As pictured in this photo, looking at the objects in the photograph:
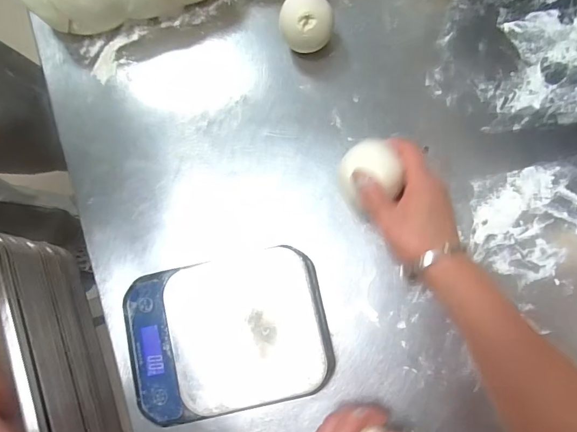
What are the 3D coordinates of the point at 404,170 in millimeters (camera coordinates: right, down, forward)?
(103, -39, 344)

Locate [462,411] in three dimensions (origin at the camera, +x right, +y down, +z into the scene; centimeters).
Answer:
(17.9, 20.1, 37.6)

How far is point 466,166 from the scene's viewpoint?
1.436 feet

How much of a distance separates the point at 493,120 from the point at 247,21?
1.024ft

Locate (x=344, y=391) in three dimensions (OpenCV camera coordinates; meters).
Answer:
(0.060, 0.187, 0.401)

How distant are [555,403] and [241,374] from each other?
0.884 feet

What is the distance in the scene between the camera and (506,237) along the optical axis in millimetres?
412

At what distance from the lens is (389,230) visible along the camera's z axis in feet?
1.06

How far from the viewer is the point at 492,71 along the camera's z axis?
461mm

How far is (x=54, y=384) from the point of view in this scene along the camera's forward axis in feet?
1.24

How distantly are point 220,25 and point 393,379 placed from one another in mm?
458

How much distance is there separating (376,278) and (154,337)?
0.797 feet

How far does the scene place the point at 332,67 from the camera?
1.575ft

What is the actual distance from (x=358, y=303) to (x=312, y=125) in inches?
8.25

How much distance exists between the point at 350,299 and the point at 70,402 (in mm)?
296

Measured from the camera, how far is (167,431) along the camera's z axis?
1.343 feet

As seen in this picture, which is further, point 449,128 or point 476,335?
point 449,128

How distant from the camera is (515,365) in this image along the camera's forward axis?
0.26 metres

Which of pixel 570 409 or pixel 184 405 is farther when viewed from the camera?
pixel 184 405

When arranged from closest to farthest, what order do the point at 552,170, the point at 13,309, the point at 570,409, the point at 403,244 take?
the point at 570,409 < the point at 403,244 < the point at 13,309 < the point at 552,170

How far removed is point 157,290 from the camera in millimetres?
424

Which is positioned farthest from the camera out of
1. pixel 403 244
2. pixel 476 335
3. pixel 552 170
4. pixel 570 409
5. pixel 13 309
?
pixel 552 170

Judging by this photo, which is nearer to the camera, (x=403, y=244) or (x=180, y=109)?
(x=403, y=244)
